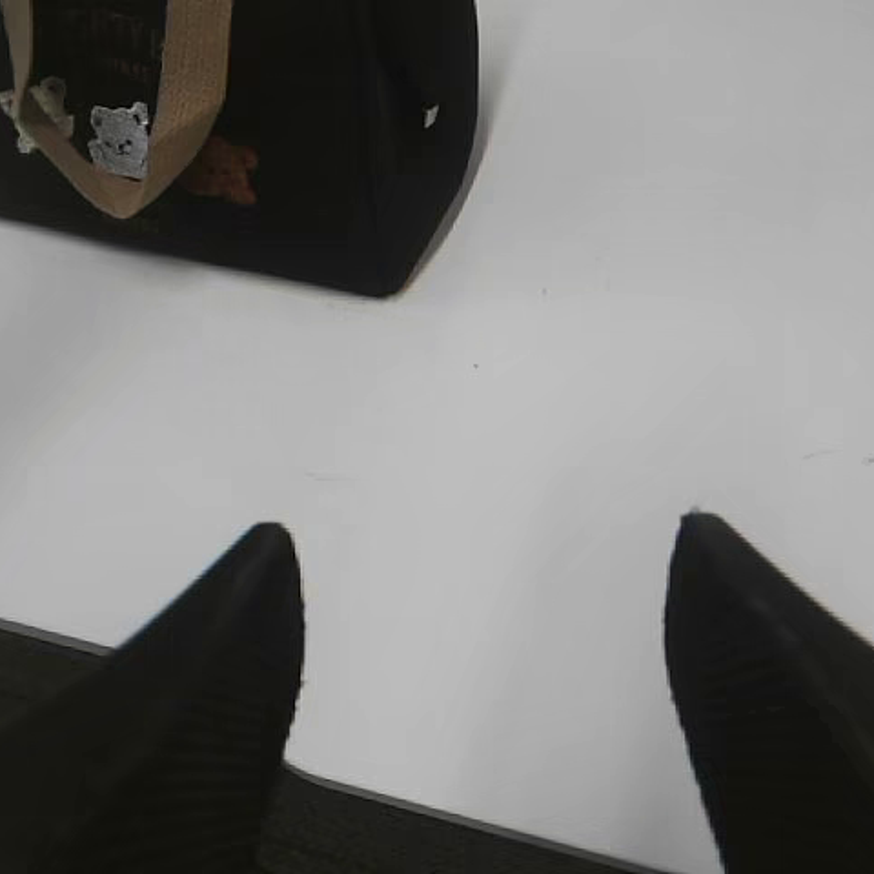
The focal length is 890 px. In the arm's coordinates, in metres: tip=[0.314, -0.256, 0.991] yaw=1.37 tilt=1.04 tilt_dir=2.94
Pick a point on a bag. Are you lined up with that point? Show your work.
Bag: at (284, 137)
Where the gripper would land if lowered straight down: (486, 863)
Gap right in the image ≈ -0.084 m
Gap up in the image ≈ 0.274 m
Image right, in the arm's axes = (cos(yaw), sin(yaw)) = (cos(1.37), sin(1.37)) = (0.199, 0.980)
Image up, in the arm's axes = (-sin(yaw), cos(yaw)) = (-0.980, 0.199)
Move = gap right · image right + gap up · image up = -0.084 · (0.199, 0.980) + 0.274 · (-0.980, 0.199) = (-0.285, -0.028) m
Target = tip + move = (0.314, -0.256) + (-0.285, -0.028) = (0.029, -0.284) m
Distance to move = √((-0.285)² + (-0.028)²) = 0.286 m
Lined up (within 0.02 m)? 0.286 ≥ 0.02, so no
